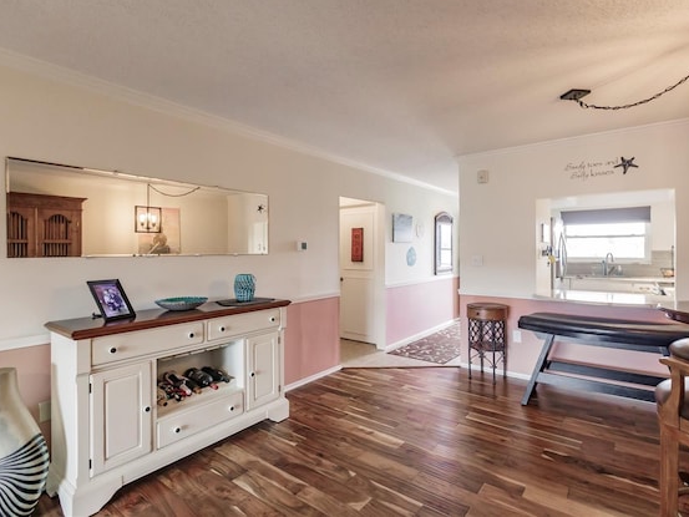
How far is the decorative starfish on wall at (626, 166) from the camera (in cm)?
325.8
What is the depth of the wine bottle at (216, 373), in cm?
273.3
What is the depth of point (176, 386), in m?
2.537
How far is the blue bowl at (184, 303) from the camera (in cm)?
246.8
